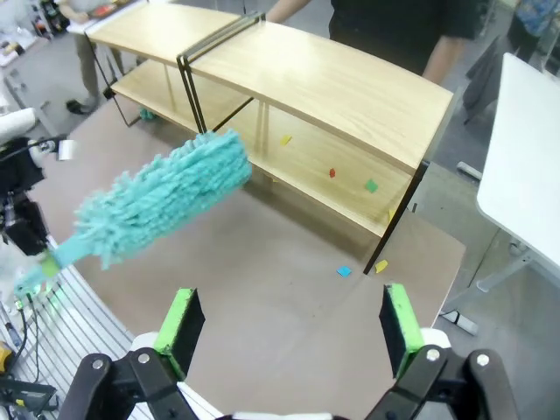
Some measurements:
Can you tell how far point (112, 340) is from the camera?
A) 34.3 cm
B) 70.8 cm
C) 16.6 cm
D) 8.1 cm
B)
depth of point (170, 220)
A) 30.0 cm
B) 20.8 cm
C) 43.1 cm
C)
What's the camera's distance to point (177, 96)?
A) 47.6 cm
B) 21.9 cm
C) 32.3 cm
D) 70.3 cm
D)
